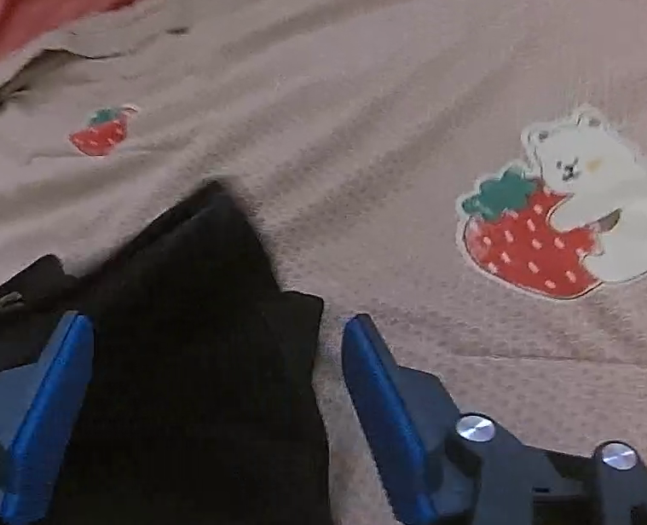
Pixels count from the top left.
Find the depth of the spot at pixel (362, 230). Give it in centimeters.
22.9 centimeters
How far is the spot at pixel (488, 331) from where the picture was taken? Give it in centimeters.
18.1 centimeters
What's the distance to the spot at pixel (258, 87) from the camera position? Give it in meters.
0.315 meters
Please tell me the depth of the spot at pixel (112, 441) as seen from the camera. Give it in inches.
6.8 inches
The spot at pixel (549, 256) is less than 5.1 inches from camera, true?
nope
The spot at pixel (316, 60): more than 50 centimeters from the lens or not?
nope
